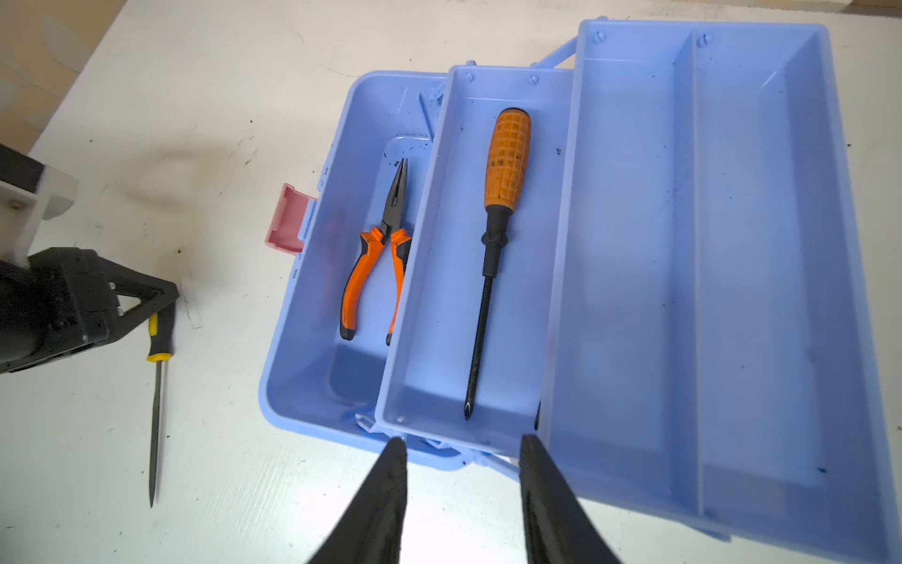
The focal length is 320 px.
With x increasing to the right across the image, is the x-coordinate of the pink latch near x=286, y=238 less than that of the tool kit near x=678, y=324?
Yes.
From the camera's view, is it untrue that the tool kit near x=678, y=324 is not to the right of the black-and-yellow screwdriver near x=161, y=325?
Yes.
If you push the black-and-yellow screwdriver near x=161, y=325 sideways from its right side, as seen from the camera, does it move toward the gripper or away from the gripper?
Away from the gripper.
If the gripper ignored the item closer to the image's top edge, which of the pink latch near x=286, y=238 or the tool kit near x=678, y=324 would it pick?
The tool kit.
